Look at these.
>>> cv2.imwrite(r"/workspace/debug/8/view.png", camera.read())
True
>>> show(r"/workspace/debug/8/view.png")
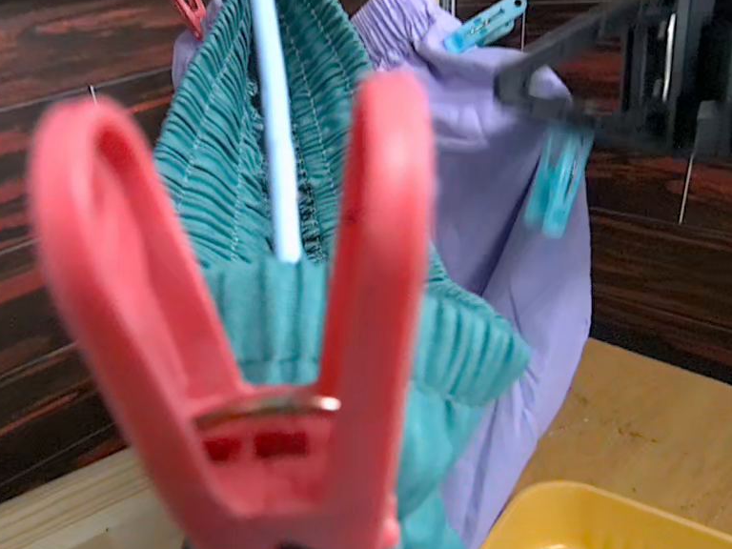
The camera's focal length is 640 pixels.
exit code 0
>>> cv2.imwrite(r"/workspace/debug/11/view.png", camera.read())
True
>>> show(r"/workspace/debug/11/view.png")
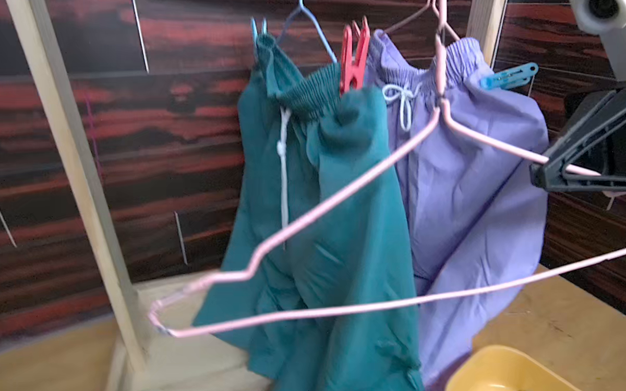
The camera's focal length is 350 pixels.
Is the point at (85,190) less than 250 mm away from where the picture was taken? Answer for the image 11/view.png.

no

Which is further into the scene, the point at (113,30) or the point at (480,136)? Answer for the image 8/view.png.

The point at (113,30) is more distant.

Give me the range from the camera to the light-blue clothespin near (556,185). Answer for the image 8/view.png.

It's roughly 396 mm from the lens.

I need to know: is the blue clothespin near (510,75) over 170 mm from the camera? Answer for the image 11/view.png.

yes

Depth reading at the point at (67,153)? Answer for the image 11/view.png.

The point at (67,153) sits about 382 mm away.

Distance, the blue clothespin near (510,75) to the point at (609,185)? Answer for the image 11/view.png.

It comes to 177 mm.

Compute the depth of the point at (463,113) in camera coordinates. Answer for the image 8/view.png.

The point at (463,113) sits about 423 mm away.

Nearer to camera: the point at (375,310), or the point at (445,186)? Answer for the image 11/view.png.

The point at (375,310) is closer to the camera.

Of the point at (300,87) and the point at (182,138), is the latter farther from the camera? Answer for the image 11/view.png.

yes

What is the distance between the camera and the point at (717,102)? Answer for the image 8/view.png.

It's 281 mm away.

